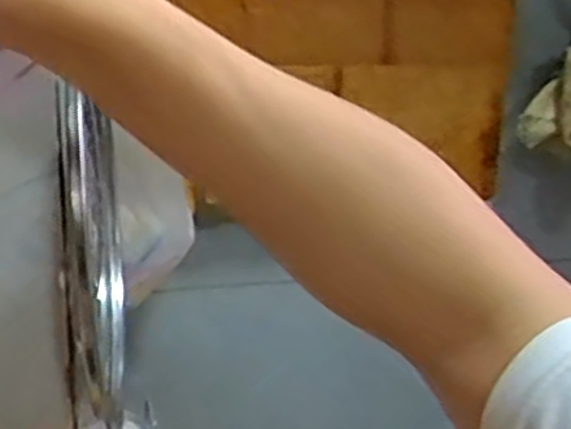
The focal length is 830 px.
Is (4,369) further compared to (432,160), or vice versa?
(4,369)

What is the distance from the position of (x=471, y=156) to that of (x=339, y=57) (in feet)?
0.64

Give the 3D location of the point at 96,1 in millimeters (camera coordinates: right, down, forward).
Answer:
(-62, -69, 272)

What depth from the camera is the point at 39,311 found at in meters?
0.42

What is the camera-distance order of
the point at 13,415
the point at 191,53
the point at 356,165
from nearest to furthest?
the point at 191,53, the point at 356,165, the point at 13,415

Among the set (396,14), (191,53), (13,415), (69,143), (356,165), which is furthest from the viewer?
(396,14)

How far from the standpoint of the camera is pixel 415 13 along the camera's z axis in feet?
2.60

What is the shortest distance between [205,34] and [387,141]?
0.281 feet

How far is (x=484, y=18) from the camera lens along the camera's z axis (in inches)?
31.42

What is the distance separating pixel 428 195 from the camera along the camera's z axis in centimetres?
34.2

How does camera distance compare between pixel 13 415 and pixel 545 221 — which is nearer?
pixel 13 415

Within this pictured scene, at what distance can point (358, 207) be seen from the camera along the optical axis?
330 millimetres

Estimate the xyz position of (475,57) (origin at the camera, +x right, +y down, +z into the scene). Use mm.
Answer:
(191, -157, 819)

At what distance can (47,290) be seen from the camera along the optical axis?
1.360 ft

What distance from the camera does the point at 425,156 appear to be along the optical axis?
0.34m

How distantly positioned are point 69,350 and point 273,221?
164mm

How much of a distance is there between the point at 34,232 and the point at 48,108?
6.1 cm

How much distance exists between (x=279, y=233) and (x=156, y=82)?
8.2 centimetres

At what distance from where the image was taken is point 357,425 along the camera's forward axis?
0.97 meters

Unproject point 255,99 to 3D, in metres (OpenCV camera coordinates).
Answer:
(-0.011, -0.043, 0.307)

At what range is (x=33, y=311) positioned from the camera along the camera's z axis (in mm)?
415

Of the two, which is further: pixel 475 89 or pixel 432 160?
pixel 475 89

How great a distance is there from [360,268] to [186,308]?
0.57 m
